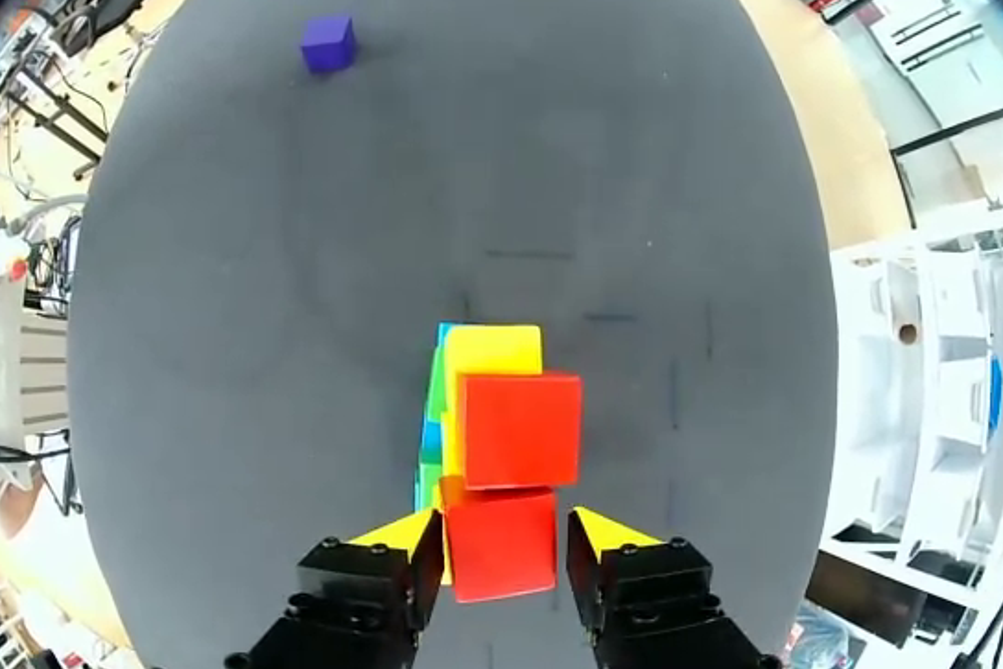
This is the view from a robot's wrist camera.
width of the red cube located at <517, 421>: 3.0 cm
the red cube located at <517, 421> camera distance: 9.6 cm
